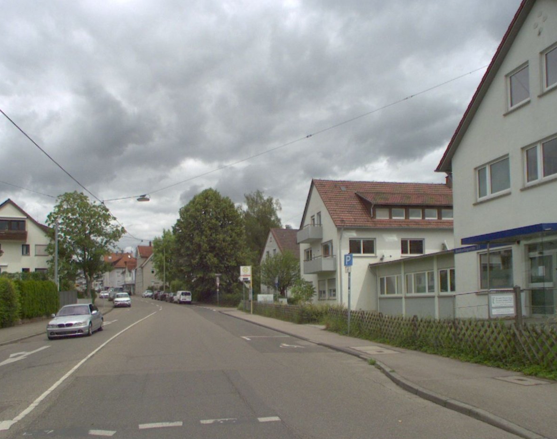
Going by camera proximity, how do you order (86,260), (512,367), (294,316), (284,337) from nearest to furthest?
(512,367) → (284,337) → (294,316) → (86,260)

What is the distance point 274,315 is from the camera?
27313mm

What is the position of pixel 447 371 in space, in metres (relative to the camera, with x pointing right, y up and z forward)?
(3.09, -2.79, 8.47)

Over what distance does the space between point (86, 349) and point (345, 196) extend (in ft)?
91.6

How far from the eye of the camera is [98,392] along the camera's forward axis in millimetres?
6663

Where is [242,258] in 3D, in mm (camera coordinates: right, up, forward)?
(-5159, -5244, 60995)

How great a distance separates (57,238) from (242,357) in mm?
41561

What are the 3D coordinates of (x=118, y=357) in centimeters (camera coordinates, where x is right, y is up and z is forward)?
(-403, -338, 1066)

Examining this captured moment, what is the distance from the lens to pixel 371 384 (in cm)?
766

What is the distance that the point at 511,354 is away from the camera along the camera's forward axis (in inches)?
348

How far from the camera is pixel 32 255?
49.4 m

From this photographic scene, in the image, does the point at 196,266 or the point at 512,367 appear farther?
the point at 196,266

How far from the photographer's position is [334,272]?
34577mm

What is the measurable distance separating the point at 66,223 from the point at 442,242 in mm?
37026

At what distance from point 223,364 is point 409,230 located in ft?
93.6

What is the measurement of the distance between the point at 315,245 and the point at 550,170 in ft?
76.2

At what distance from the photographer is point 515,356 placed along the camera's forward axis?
8711mm

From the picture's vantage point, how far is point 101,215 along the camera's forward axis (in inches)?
1939

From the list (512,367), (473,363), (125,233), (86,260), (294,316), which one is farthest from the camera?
(125,233)

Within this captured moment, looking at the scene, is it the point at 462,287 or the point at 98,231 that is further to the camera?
the point at 98,231

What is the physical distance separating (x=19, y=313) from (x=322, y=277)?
22.5 metres

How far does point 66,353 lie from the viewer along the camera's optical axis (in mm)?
12123

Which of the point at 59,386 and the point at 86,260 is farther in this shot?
the point at 86,260
